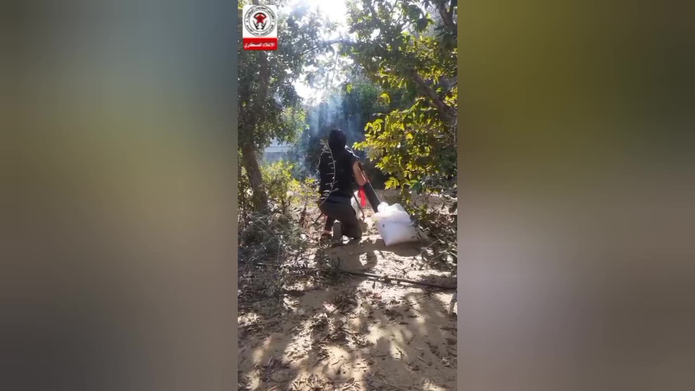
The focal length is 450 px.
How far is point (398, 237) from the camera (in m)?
4.701
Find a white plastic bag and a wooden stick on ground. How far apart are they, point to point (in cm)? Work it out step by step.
White plastic bag: at (395, 225), depth: about 473.3 cm
Wooden stick on ground: at (400, 279), depth: about 476.5 cm
Offset in the image plane: about 58.3 cm
Depth offset = 476.5 - 473.3 = 3.2 cm
Distance = sqrt(offset in the image plane^2 + depth offset^2) = sqrt(58.3^2 + 3.2^2) = 58.4 cm
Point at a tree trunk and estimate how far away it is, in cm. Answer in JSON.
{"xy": [255, 178], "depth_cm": 476.2}
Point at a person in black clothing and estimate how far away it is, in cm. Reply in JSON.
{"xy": [339, 188], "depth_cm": 469.8}
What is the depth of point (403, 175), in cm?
467.5
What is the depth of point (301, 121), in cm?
461.1
